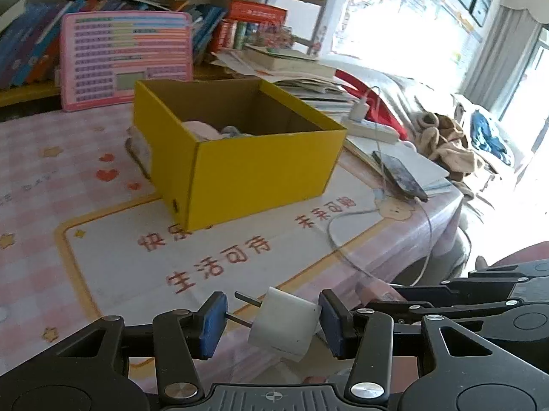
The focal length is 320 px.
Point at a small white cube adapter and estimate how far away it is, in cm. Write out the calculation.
Position in the image: (285, 325)
Edge pixels: (257, 313), (313, 335)
Size in the image = √((313 − 257)² + (335 − 313)²) = 60 px
Real size ≈ 2.6 cm
Depth = focal length × real size ÷ size in the image = 320 × 2.6 ÷ 60 = 13.9 cm
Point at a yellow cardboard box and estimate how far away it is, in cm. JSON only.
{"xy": [209, 182], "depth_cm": 33.0}
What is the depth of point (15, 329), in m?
0.202
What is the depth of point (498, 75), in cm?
262.6
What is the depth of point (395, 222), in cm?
50.2
